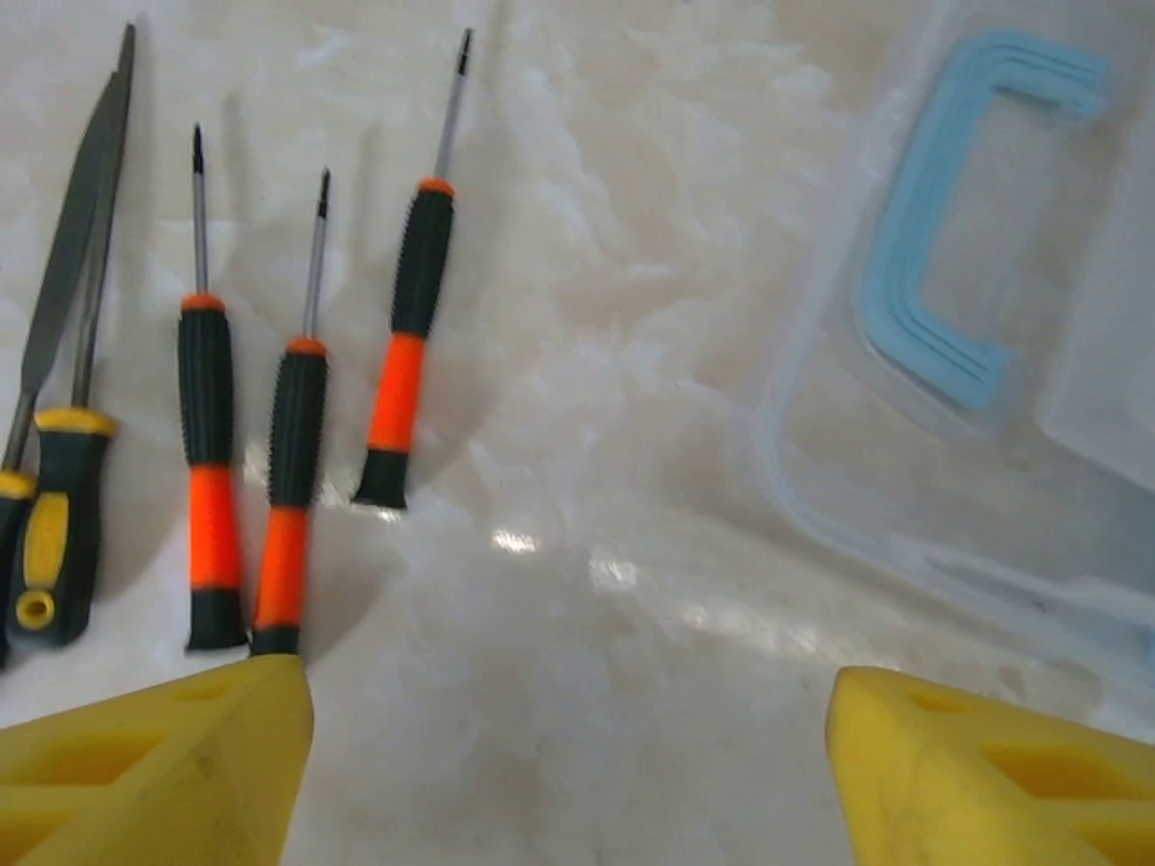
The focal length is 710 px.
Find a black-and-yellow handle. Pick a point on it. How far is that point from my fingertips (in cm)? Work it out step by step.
Where the fingertips would meet: pixel (571, 698), depth ≈ 9.4 cm
Black-and-yellow handle: pixel (58, 551), depth ≈ 17.4 cm
Ahead = object depth - fingertip depth = 17.4 - 9.4 = 8.0 cm
Right of the fingertips ≈ -12.6 cm
Down from the fingertips ≈ -0.6 cm
Total distance = √(ahead² + right² + down²) = √(8.0² + (-12.6)² + (-0.6)²) = 14.9 cm
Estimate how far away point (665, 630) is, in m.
0.211
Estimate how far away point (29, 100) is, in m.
0.195
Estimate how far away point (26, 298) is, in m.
0.191
